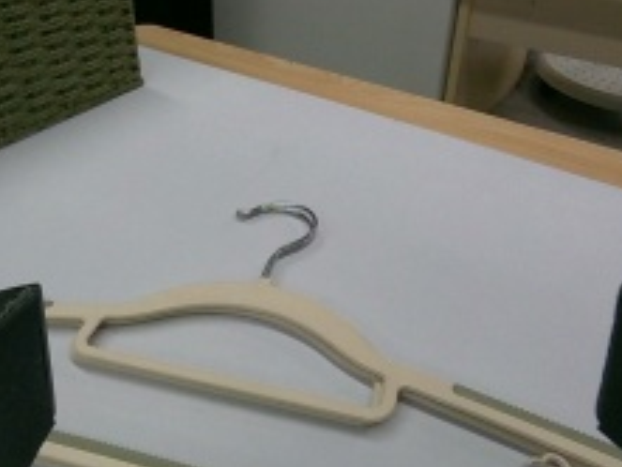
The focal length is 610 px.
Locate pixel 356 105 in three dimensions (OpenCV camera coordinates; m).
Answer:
(0.039, -0.114, 0.561)

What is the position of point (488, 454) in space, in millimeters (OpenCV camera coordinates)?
(72, 91, 250)

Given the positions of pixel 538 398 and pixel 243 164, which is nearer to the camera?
pixel 538 398

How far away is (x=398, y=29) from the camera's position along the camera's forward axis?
1551 mm

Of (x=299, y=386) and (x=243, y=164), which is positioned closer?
(x=299, y=386)

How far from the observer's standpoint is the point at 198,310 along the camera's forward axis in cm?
31.2

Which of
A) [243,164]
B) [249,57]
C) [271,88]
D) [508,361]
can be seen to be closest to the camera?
[508,361]

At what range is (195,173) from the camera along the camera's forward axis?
42.4cm

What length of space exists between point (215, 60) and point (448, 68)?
1.039 meters

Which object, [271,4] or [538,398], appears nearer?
[538,398]

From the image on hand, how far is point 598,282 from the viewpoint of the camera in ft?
1.114

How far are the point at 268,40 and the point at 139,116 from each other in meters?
1.329

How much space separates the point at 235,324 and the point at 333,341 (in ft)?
0.168

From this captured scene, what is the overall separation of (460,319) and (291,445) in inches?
4.51

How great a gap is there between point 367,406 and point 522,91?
6.271 ft

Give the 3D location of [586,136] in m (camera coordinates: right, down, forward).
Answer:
(0.754, -0.264, 1.752)

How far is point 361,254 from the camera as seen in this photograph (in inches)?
13.97

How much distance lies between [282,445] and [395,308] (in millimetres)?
103

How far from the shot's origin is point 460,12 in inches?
58.54

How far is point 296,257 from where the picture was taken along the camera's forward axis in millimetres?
352

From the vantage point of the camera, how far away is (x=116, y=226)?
0.371m

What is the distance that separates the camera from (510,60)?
1.880 m

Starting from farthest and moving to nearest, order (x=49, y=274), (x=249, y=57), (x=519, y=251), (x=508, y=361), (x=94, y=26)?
(x=249, y=57)
(x=94, y=26)
(x=519, y=251)
(x=49, y=274)
(x=508, y=361)
